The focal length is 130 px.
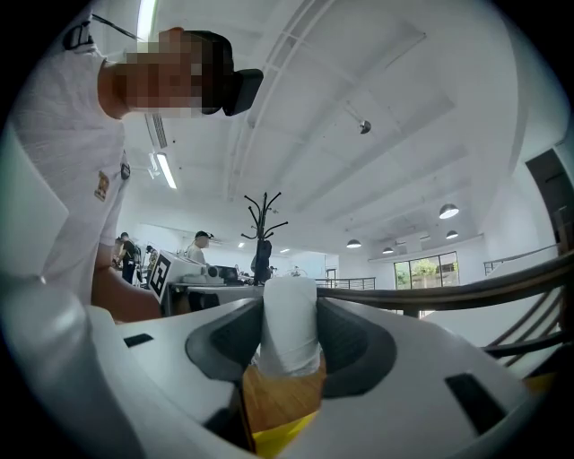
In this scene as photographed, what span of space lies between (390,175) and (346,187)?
4.808 feet

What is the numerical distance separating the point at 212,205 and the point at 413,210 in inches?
314.61

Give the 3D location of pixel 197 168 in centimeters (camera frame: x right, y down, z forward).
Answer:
(-269.6, -189.7, 345.4)

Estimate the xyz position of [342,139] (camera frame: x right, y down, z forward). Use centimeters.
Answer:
(132.2, -223.1, 277.8)

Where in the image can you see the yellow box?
(282, 438)

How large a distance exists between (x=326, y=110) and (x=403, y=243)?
670.7 centimetres

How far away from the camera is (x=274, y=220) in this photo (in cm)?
559.1

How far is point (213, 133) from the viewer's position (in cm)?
248.9

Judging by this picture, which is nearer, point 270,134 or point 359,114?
point 359,114

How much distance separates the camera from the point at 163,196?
417.9 cm

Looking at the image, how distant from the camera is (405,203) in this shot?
13.846 feet

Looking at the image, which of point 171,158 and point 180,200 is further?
point 180,200

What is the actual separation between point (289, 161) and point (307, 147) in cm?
70.3

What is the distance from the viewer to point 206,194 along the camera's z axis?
4.65m

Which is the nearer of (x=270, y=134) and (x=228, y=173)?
(x=270, y=134)

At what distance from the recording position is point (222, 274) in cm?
177.0

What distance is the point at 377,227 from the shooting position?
5.86 metres

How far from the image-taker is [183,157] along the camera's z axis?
9.780 feet
